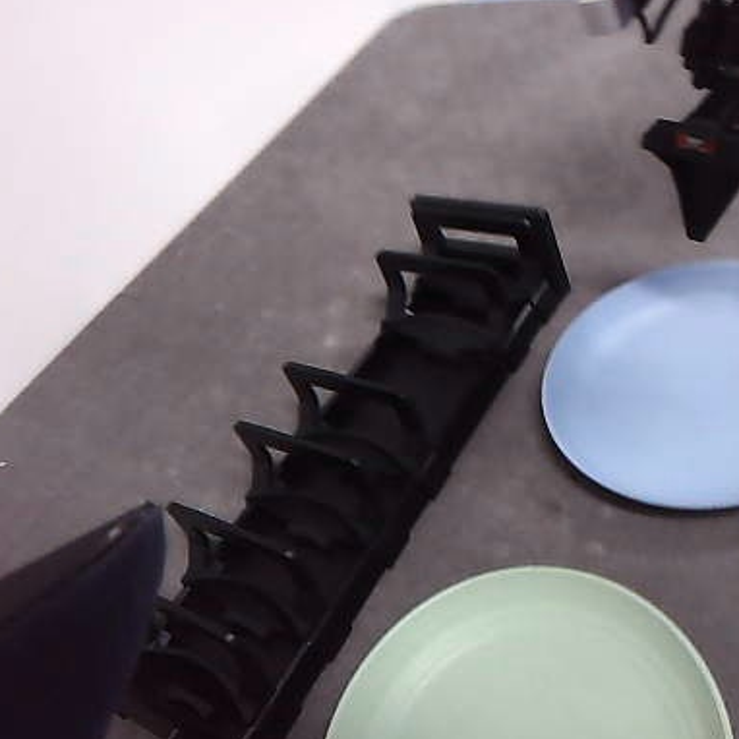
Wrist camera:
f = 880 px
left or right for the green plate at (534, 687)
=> right
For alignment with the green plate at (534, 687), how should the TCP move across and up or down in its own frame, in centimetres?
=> right 4 centimetres, then down 25 centimetres
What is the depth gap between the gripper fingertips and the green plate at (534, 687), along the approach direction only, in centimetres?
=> 25 centimetres
